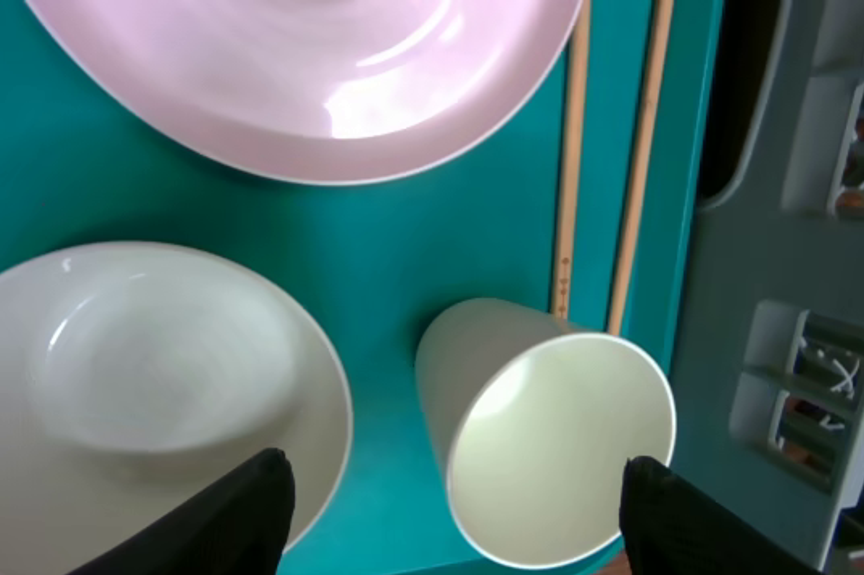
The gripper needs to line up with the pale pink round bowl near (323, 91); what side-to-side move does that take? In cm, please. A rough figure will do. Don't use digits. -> five centimetres left
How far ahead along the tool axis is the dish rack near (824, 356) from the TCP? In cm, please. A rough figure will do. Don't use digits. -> ten centimetres
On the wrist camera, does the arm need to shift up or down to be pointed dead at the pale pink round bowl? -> up
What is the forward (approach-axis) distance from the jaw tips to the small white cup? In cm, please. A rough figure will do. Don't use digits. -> eleven centimetres
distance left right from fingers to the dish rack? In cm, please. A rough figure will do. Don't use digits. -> fourteen centimetres right
